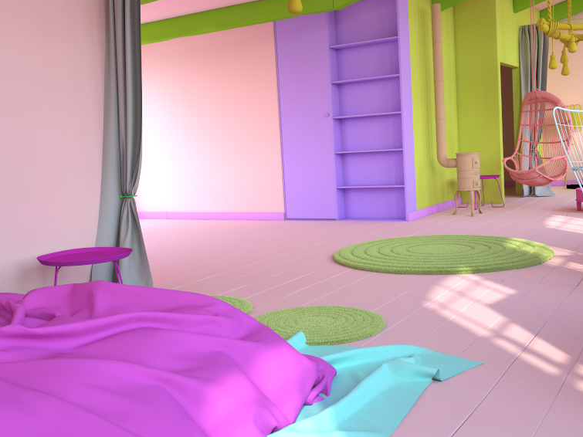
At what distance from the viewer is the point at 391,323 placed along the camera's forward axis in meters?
4.02

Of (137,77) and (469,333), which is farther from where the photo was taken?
(137,77)

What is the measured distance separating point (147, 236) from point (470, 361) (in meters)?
6.13

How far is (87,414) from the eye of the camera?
199 centimetres

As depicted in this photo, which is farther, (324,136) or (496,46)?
(496,46)

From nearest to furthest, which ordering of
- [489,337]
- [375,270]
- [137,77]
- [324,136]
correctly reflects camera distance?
[489,337] < [137,77] < [375,270] < [324,136]

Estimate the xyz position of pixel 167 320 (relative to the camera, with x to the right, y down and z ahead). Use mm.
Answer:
(-494, 406, 2711)

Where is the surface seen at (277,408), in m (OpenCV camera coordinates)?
(-0.05, 0.70, 2.54)

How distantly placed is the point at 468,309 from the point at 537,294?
609 millimetres

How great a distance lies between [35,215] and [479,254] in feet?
11.7

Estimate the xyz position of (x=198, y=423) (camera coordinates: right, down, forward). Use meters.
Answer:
(-0.31, 0.67, 2.26)

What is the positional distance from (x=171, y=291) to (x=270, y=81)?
7.01m

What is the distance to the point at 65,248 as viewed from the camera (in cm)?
474

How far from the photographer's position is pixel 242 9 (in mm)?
8797

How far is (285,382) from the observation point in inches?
105

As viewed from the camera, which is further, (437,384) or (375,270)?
(375,270)

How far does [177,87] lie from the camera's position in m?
10.5

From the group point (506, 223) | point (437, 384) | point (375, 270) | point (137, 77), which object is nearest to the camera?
point (437, 384)

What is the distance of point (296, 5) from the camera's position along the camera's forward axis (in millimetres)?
4506

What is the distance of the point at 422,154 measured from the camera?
930 centimetres

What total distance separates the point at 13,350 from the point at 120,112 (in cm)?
293

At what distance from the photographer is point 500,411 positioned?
2.69 meters

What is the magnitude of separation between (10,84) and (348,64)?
5695mm
